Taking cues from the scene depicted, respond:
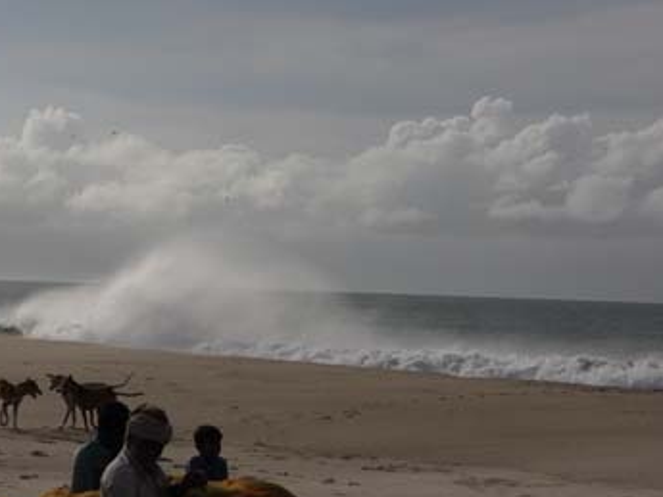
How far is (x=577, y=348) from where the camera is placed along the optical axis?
216ft

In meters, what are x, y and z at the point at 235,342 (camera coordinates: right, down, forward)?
(-3.19, 3.13, 39.74)

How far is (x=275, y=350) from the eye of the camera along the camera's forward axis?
125ft

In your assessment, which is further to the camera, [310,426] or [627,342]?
[627,342]

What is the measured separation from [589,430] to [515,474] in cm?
473

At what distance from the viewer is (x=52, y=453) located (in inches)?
580

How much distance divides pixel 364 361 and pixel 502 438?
16855 mm

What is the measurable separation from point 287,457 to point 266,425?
3.16 metres

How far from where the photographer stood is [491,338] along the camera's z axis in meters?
76.5

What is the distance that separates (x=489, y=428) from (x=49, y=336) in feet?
93.3

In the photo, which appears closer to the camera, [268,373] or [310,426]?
[310,426]

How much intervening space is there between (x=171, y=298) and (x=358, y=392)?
23.9 meters

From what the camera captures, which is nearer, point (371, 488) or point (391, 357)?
point (371, 488)

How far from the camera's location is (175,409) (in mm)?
19953

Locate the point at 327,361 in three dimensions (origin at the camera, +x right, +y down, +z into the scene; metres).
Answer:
(-0.12, 3.37, 35.53)

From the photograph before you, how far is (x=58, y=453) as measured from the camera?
582 inches

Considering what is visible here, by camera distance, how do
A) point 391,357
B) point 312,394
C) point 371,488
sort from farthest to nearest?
point 391,357
point 312,394
point 371,488

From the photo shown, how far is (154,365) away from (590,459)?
14.1 metres

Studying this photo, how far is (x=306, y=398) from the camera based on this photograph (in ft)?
72.5

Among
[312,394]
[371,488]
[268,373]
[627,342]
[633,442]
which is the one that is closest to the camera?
[371,488]

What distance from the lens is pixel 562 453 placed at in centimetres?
1672

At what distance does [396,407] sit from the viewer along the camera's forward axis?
21.1 metres

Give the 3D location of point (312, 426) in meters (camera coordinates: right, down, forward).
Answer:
(-0.30, 2.77, 18.54)
